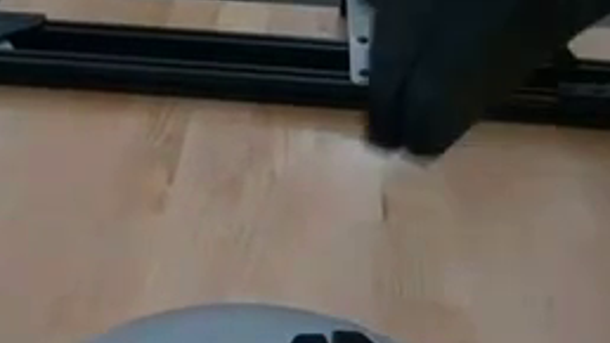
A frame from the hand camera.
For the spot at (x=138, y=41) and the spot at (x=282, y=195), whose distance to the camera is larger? The spot at (x=138, y=41)
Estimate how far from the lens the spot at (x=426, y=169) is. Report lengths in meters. 0.501 m
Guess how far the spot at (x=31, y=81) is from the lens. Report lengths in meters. 0.546 m
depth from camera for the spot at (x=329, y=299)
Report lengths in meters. 0.394 m
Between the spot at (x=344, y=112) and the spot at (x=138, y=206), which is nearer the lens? The spot at (x=138, y=206)
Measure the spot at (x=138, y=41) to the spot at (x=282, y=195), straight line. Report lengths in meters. 0.199 m
